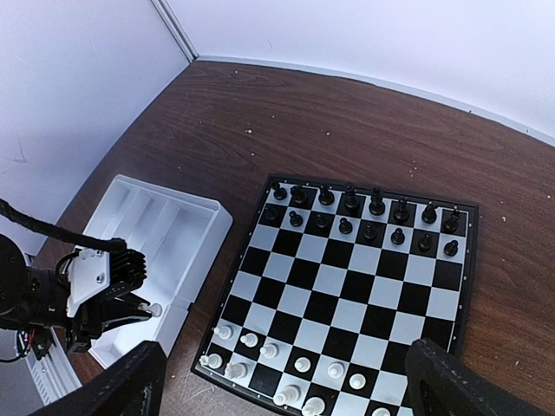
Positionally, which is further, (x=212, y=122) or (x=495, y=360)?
(x=212, y=122)

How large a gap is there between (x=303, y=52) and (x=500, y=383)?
24.41 inches

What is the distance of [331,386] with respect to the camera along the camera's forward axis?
0.835ft

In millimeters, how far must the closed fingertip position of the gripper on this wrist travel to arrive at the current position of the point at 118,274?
185

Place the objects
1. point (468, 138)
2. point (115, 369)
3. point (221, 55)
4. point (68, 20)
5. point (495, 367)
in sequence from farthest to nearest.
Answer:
point (221, 55)
point (68, 20)
point (468, 138)
point (495, 367)
point (115, 369)

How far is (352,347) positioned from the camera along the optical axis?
0.269 meters

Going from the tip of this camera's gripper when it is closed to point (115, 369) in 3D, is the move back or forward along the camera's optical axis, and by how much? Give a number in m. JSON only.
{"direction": "back", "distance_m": 0.024}

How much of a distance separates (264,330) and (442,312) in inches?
7.52

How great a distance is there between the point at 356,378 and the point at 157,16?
877 millimetres

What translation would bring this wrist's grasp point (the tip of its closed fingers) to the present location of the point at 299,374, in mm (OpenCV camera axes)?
(17, 120, 177)

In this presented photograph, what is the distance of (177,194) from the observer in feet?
1.366

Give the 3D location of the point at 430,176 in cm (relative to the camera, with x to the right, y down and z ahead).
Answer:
(19.5, -3.8, 35.1)

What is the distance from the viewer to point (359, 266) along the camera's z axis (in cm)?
30.9

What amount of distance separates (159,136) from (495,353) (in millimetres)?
670

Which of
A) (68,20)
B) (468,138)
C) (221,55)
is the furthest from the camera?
(221,55)

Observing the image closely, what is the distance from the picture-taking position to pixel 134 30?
23.60 inches

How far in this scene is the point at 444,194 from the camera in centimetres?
33.3

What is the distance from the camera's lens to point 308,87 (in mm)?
510

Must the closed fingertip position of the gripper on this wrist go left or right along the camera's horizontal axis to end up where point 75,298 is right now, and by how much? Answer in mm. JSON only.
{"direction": "left", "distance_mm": 186}

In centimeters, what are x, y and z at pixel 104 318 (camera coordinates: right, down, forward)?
(-17.7, 11.3, 24.3)

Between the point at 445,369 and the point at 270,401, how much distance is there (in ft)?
0.838

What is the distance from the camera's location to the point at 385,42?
405mm

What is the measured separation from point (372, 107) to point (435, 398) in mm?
437

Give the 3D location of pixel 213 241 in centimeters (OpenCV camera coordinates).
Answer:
(-8.9, 4.7, 37.7)

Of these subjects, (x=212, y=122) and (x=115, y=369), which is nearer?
(x=115, y=369)

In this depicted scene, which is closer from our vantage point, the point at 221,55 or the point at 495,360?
the point at 495,360

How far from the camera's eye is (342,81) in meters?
0.491
